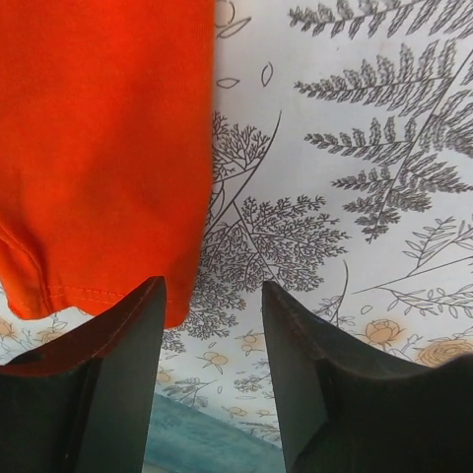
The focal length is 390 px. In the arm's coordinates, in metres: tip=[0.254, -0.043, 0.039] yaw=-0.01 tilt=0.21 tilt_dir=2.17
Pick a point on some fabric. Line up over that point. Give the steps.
Fabric: at (60, 113)
Where the gripper would land: (219, 246)
Gap right in the image ≈ -0.053 m
Gap up in the image ≈ 0.059 m
Image right, in the arm's axes = (cos(yaw), sin(yaw)) = (cos(-0.01), sin(-0.01)) = (1.000, -0.010)
Image up, in the arm's axes = (-sin(yaw), cos(yaw)) = (0.010, 1.000)
Move = gap right × image right + gap up × image up = -0.053 × (1.000, -0.010) + 0.059 × (0.010, 1.000) = (-0.052, 0.060) m
Target = tip + move = (0.254, -0.043) + (-0.052, 0.060) = (0.202, 0.017) m
Length of the move = √((-0.052)² + 0.060²) = 0.079 m
Lined up already (within 0.02 m)? 0.079 ≥ 0.02, so no
